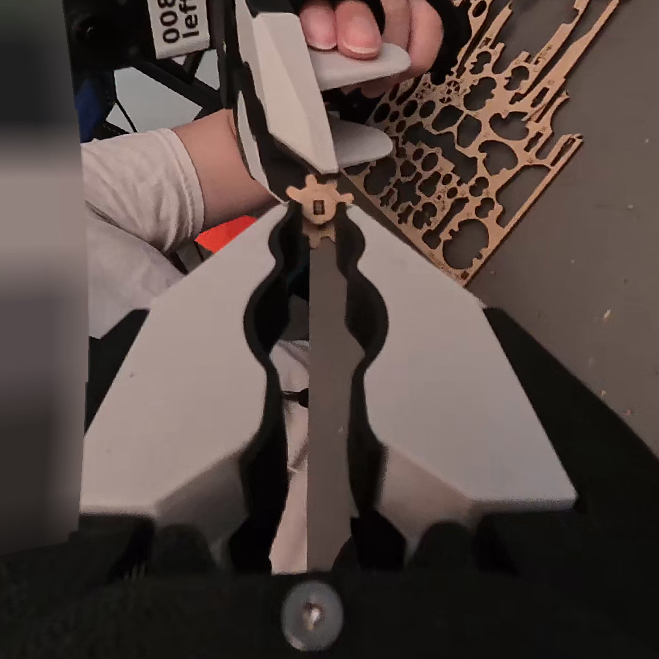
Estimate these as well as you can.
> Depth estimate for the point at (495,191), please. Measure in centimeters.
28.2
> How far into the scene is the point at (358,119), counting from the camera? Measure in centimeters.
38.8
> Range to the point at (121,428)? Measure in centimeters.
7.6
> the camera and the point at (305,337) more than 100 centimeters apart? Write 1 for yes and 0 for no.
0
